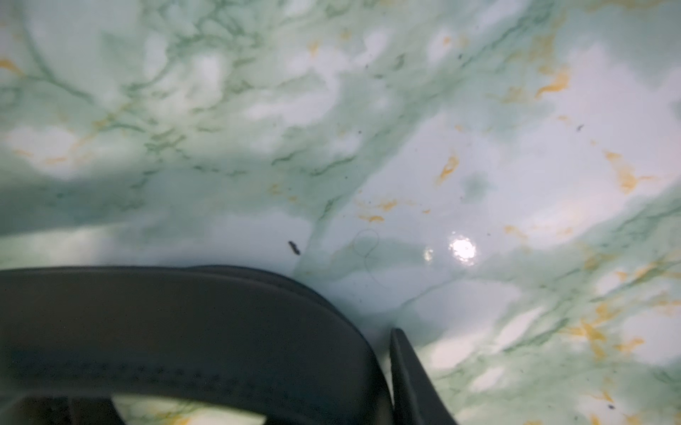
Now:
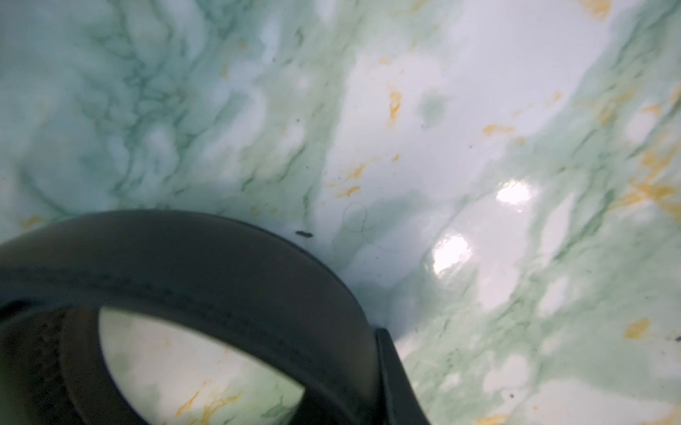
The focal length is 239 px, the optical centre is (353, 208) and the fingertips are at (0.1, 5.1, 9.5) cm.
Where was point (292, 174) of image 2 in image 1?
[329, 176]
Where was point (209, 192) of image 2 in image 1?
[237, 148]
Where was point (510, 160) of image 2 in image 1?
[512, 261]
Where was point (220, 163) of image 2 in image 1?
[263, 127]
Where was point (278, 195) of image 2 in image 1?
[306, 187]
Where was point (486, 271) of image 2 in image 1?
[449, 337]
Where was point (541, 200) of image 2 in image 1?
[516, 303]
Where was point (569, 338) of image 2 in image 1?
[481, 414]
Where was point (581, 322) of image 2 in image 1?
[496, 406]
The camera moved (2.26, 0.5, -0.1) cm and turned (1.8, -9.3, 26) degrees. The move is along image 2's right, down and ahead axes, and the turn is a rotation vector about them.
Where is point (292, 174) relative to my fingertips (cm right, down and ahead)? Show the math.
Same point in image 1: (329, 176)
Lens distortion: small
Without the rotation = (329, 176) rotated by (-1.8, 9.3, -26) degrees = (357, 189)
Parallax in x = 357 - 292 = 65 px
Pixels from centre = 357 - 353 = 4 px
Depth = (focal length * move right - pixels from centre * move ahead) / parallax = (239 * 2.26 - 4 * (-0.1)) / 65 = (540.14 - (-0.4)) / 65 = 540.54 / 65 = 8.3 cm
Right of the camera = (x - centre x) * depth / focal length = (292 - 353) * 8.3 / 239 = -2.1 cm
Down from the camera = (y - centre y) * depth / focal length = (174 - 208) * 8.3 / 239 = -1.2 cm
From the fingertips = (right, down, depth) - fingertips = (-2.1, -1.2, 8.3) - (0.1, 5.1, 9.5) = (-2.2, -6.3, -1.2) cm
Would closing now pinch that exact spot? no
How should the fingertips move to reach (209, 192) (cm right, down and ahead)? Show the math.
Same point in image 1: (237, 148)
Lens distortion: small
Without the rotation = (237, 148) rotated by (-1.8, 9.3, -26) degrees = (269, 204)
Parallax in x = 269 - 209 = 60 px
Pixels from centre = 269 - 353 = -84 px
Depth = (focal length * move right - pixels from centre * move ahead) / parallax = (239 * 2.26 - (-84) * (-0.1)) / 60 = (540.14 - 8.4) / 60 = 531.74 / 60 = 8.9 cm
Right of the camera = (x - centre x) * depth / focal length = (209 - 353) * 8.9 / 239 = -5.4 cm
Down from the camera = (y - centre y) * depth / focal length = (192 - 208) * 8.9 / 239 = -0.6 cm
From the fingertips = (right, down, depth) - fingertips = (-5.4, -0.6, 8.9) - (0.1, 5.1, 9.5) = (-5.5, -5.7, -0.6) cm
Would closing now pinch that exact spot? no
